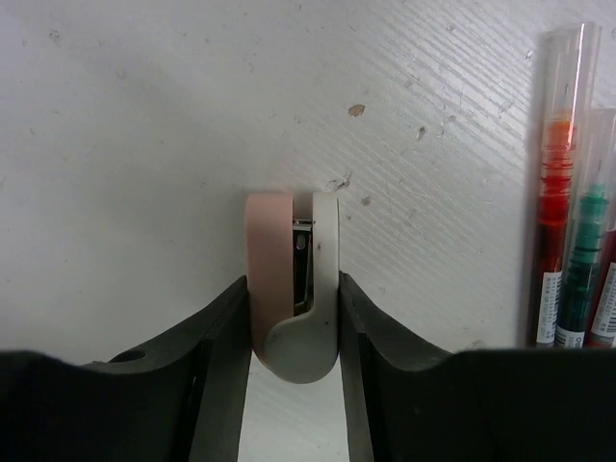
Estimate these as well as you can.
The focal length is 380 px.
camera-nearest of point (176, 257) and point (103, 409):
point (103, 409)
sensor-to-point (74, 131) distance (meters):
0.138
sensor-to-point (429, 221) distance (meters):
0.144
